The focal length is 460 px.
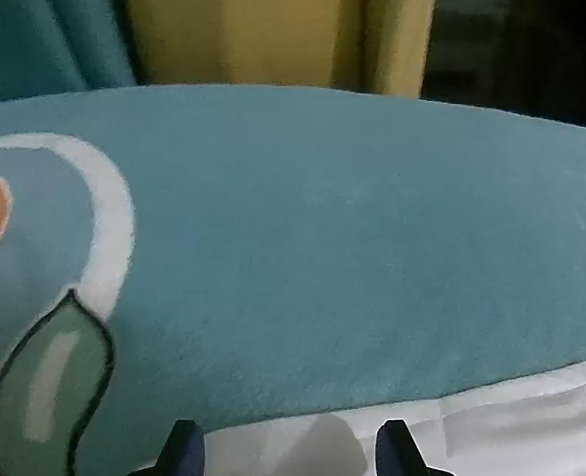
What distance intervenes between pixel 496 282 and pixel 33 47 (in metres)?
0.36

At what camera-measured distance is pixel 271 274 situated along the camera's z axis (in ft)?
0.66

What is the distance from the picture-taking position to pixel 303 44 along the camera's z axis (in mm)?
350

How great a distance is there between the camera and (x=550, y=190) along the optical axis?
0.868 feet

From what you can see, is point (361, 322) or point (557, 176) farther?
point (557, 176)

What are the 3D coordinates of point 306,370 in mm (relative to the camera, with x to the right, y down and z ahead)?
(5, 48, 165)

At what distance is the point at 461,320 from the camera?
0.609ft

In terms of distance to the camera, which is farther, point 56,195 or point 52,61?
point 52,61

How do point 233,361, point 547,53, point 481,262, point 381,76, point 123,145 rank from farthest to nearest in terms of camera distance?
1. point 547,53
2. point 381,76
3. point 123,145
4. point 481,262
5. point 233,361

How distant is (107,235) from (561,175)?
288 millimetres

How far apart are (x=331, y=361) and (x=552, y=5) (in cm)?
101.3

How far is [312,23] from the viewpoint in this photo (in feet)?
1.11

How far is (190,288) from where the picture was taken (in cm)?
19.1

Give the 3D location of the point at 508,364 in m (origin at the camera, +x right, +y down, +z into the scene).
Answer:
(0.089, 0.049, 0.169)

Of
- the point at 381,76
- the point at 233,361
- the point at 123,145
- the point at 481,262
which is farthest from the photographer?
the point at 381,76

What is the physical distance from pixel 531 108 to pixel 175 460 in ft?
3.68

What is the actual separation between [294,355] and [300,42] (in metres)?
0.27

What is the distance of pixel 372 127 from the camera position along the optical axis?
0.997 feet

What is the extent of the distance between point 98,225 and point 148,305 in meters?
0.06

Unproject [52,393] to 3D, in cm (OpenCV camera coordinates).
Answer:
(-9.1, 5.5, 14.9)

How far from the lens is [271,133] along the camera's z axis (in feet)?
0.95

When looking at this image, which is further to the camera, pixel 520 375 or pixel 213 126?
pixel 213 126

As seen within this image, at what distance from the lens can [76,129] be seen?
29.4 centimetres
